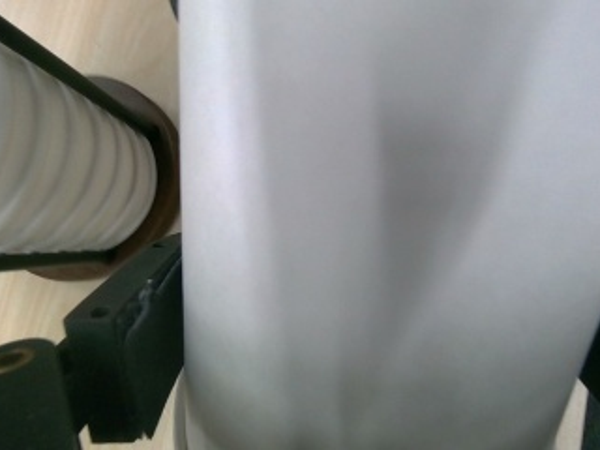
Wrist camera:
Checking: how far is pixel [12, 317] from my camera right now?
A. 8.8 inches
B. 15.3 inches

A

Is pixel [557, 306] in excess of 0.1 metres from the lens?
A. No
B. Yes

A

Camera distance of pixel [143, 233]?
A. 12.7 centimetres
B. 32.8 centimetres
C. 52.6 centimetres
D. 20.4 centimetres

D

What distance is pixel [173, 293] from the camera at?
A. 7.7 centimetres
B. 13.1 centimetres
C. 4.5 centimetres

A

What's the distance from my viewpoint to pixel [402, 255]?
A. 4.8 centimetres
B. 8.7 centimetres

A

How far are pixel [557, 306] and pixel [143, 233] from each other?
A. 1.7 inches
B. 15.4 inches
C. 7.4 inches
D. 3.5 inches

C

